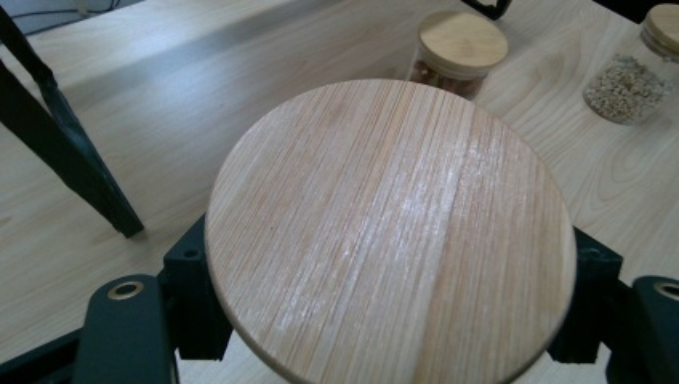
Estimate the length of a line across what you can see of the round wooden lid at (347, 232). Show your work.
Actual size ≈ 7.6 cm
Edges: (205, 232), (572, 232)
Size in pixels = 572 − 205 = 367 px
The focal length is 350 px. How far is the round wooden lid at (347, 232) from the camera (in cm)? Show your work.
Distance = focal length × actual size / size in pixels = 350 × 7.6 / 367 = 7.2 cm
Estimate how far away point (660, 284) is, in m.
0.069
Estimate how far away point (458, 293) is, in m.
0.065
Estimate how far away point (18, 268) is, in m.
0.291
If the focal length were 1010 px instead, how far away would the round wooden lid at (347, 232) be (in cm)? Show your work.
Distance = focal length × actual size / size in pixels = 1010 × 7.6 / 367 = 20.9 cm
